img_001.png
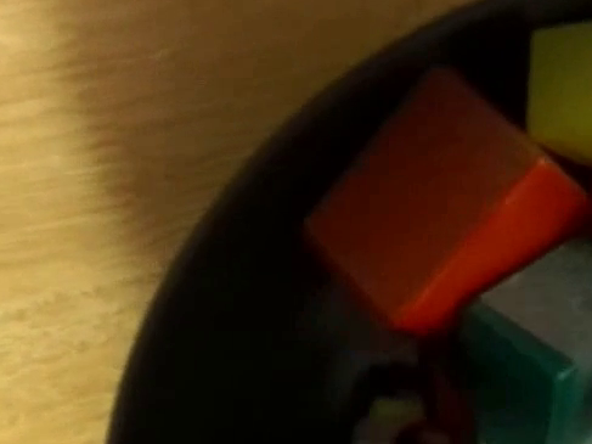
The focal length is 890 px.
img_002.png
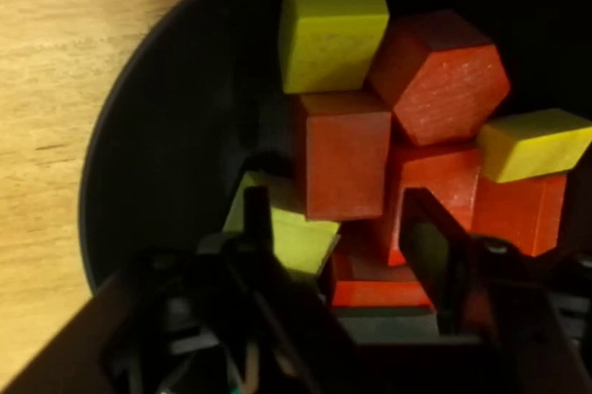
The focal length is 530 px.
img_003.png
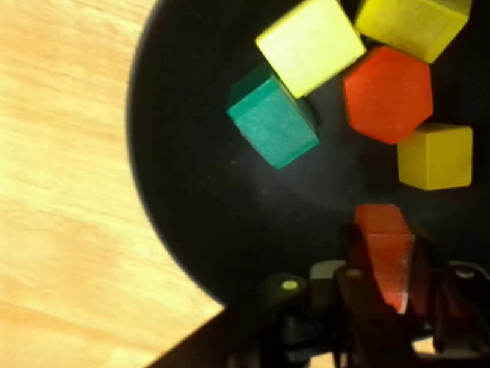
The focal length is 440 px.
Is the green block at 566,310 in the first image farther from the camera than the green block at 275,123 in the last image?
no
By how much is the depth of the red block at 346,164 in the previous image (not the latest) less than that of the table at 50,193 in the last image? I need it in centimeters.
7.0
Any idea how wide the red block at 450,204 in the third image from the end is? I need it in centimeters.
3.8
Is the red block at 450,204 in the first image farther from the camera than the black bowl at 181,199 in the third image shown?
no
